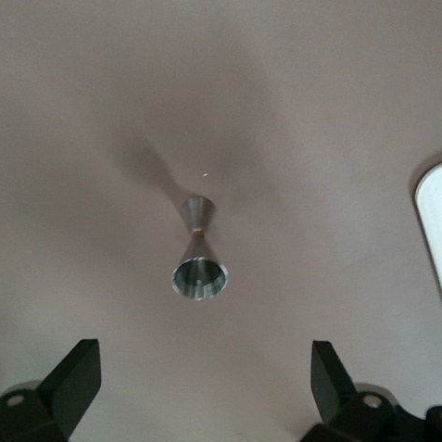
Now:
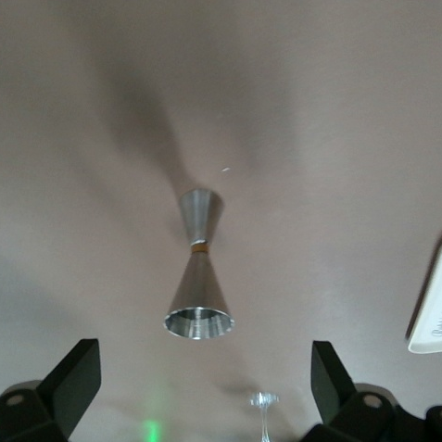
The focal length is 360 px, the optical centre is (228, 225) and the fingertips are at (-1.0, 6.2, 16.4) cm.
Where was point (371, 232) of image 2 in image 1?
[347, 201]
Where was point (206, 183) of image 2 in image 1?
[196, 191]
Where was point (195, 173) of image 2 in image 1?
[184, 184]
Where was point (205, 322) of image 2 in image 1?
[208, 287]
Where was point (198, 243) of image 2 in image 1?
[196, 231]
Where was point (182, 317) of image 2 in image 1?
[185, 282]
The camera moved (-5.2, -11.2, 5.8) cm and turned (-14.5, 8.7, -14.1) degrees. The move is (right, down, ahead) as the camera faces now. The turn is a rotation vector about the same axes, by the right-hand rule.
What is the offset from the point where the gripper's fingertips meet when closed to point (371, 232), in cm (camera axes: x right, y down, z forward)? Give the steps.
In image 1: (347, 201)
Lens distortion: small
Without the rotation = (347, 201) rotated by (14.5, -8.7, 14.1) degrees = (306, 133)
Disparity in y = 133 − 232 = -99 px
Pixels from centre = 133 − 225 = -92 px
Depth = (focal length × move down − pixels from centre × move ahead) ÷ disparity = (360 × (-11.2) − (-92) × 5.8) ÷ (-99) = (-4032 − (-533.6)) ÷ (-99) = -3498.4 ÷ (-99) = 35.3 cm
Right of the camera = (x − centre x) × depth ÷ focal length = (371 − 228) × 35.3 ÷ 360 = 14.0 cm
Down from the camera = (y − centre y) × depth ÷ focal length = (232 − 225) × 35.3 ÷ 360 = 0.7 cm
Offset = (right, down, depth) − fingertips = (14.0, 0.7, 35.3) − (-1.0, 6.2, 16.4) = (15.0, -5.5, 18.9) cm
Would the fingertips close on that exact spot? no
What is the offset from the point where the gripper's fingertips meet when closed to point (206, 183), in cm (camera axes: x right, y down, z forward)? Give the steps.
In image 1: (196, 191)
Lens distortion: small
Without the rotation = (196, 191) rotated by (14.5, -8.7, 14.1) degrees = (158, 79)
Disparity in y = 79 − 183 = -104 px
Pixels from centre = 79 − 225 = -146 px
Depth = (focal length × move down − pixels from centre × move ahead) ÷ disparity = (360 × (-11.2) − (-146) × 5.8) ÷ (-104) = (-4032 − (-846.8)) ÷ (-104) = -3185.2 ÷ (-104) = 30.6 cm
Right of the camera = (x − centre x) × depth ÷ focal length = (206 − 228) × 30.6 ÷ 360 = -1.9 cm
Down from the camera = (y − centre y) × depth ÷ focal length = (183 − 225) × 30.6 ÷ 360 = -3.6 cm
Offset = (right, down, depth) − fingertips = (-1.9, -3.6, 30.6) − (-1.0, 6.2, 16.4) = (-0.9, -9.8, 14.2) cm
Would the fingertips close on that exact spot? no
